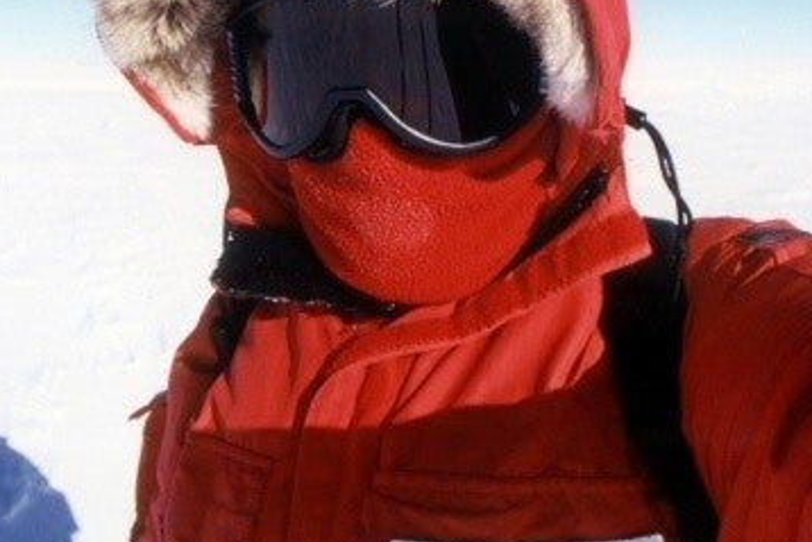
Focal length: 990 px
- camera range to the red face mask: 23 inches
- the black goggle lens vs the surface at (302, 472) nearer: the surface at (302, 472)
- the black strap on shoulder z-depth: 19 inches
- z offset the surface at (298, 32) from the surface at (493, 397): 6 inches
- distance from camera to the surface at (357, 368): 21 inches
